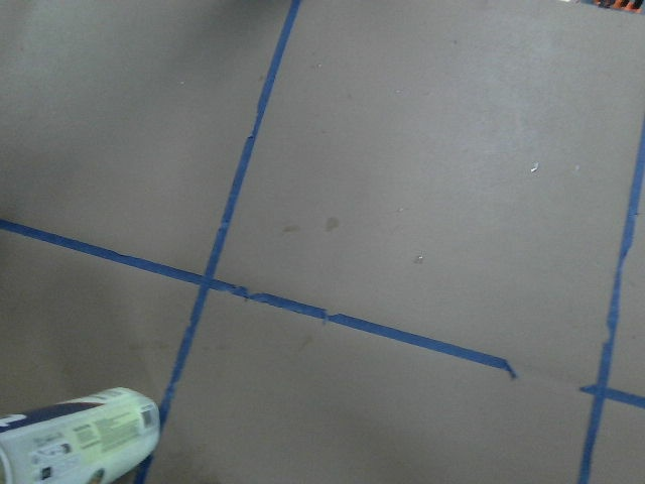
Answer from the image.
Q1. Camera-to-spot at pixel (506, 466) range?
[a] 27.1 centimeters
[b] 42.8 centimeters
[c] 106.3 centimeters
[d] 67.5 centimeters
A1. [b] 42.8 centimeters

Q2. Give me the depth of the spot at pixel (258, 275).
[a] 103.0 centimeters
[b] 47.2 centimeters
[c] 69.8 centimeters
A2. [b] 47.2 centimeters

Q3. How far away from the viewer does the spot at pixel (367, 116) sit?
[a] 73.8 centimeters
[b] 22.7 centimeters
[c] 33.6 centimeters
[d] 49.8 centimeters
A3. [d] 49.8 centimeters

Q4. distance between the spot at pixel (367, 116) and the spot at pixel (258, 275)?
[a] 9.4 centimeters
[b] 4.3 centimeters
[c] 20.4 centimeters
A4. [c] 20.4 centimeters

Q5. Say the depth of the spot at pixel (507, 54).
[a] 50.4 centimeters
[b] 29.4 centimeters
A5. [a] 50.4 centimeters

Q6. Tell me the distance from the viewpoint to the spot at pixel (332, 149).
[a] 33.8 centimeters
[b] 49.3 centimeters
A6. [b] 49.3 centimeters

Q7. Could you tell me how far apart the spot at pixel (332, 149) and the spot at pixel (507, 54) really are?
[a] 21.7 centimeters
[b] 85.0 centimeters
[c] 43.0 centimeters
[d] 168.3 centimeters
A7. [a] 21.7 centimeters

